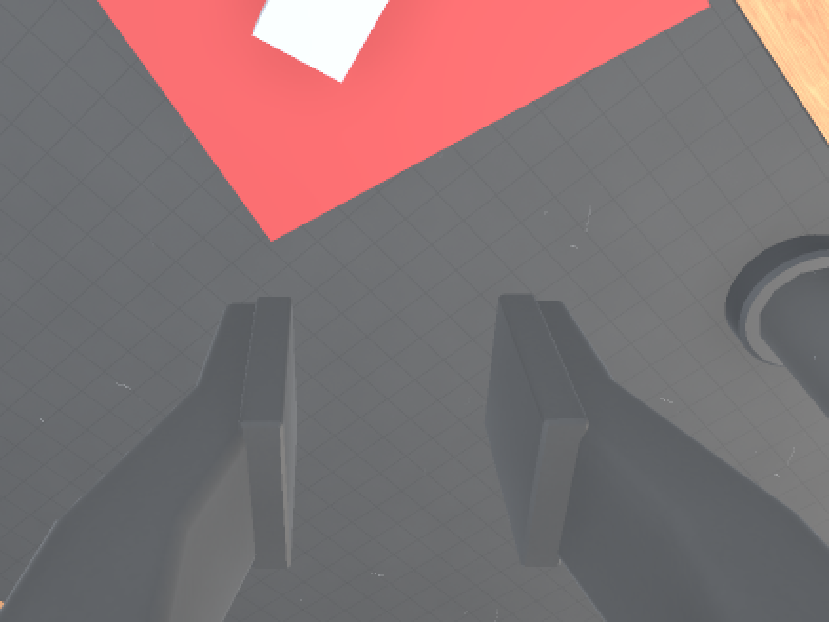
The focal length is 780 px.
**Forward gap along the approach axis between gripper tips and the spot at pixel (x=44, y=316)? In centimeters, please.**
Approx. 32.6cm.

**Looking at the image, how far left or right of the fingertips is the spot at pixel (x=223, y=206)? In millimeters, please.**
Left 73mm.

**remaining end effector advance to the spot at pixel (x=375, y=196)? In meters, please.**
Approx. 0.327m.

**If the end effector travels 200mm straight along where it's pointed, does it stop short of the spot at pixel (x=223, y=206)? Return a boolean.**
True

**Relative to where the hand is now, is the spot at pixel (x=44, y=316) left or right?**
Left.

